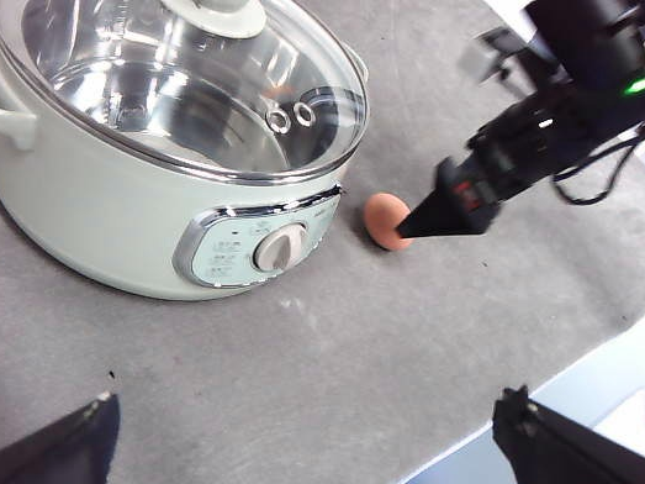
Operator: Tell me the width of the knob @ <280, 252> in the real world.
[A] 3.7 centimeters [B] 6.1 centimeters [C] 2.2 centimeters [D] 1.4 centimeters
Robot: [A]
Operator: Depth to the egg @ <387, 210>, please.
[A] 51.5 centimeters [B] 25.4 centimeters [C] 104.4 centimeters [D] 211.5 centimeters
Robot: [A]
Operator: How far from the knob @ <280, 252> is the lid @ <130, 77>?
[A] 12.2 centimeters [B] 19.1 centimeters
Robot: [B]
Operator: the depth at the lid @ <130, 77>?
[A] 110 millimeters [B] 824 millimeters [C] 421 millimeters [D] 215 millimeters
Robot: [C]
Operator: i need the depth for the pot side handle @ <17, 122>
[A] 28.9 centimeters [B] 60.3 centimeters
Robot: [A]
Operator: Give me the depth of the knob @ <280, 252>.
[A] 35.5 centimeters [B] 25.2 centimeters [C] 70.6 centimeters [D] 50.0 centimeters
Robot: [A]
